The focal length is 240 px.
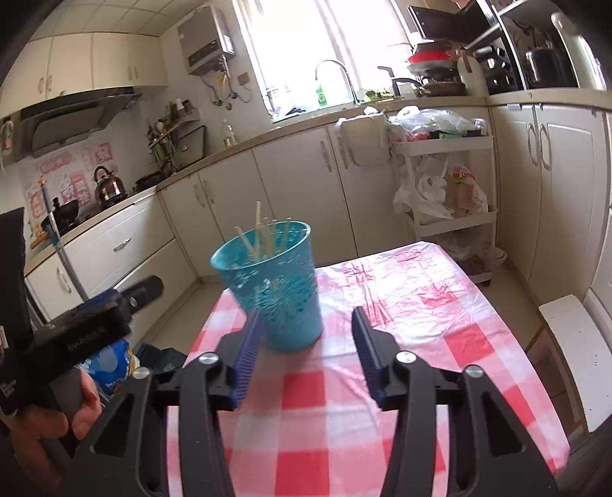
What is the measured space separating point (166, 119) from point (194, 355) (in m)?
1.916

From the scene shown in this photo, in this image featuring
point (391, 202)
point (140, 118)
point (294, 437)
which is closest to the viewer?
point (294, 437)

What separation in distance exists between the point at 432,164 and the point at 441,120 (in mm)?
163

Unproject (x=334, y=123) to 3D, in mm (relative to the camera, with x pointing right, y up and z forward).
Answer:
(115, 560, 879)

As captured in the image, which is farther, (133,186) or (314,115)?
(133,186)

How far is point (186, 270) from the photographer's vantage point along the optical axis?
1.482m

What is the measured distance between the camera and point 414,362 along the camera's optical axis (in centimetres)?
7.6

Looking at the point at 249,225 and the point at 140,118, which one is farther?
the point at 140,118

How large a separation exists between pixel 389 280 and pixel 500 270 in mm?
838

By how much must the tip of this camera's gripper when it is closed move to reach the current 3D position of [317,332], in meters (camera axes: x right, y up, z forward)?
(0.013, -0.075, 0.203)

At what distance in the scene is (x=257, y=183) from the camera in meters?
1.110

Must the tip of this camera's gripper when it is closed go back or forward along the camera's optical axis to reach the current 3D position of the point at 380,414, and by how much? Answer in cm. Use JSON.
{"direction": "forward", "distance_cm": 7.4}

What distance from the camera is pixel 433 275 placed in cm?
37.8

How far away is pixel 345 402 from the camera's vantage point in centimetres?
23.2

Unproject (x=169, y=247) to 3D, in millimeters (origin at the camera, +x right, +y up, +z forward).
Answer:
(-907, 53, 1353)

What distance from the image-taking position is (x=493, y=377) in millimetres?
180

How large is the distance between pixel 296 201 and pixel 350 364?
0.929 meters

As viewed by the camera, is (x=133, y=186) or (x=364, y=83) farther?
(x=133, y=186)

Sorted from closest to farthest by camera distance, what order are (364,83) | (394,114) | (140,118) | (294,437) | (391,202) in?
(294,437)
(394,114)
(391,202)
(364,83)
(140,118)

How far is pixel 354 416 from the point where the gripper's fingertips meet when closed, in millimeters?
170

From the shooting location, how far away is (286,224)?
1.126 feet

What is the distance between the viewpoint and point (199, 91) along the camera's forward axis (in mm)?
1362

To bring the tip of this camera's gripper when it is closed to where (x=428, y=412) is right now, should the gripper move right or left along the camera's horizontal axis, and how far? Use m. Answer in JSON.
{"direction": "right", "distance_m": 0.036}

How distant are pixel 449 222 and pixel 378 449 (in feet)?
2.504

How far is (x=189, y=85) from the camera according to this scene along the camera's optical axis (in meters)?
1.341

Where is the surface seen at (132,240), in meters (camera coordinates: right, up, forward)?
(-1.014, 0.089, 1.088)

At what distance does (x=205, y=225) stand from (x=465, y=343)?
1.388 meters
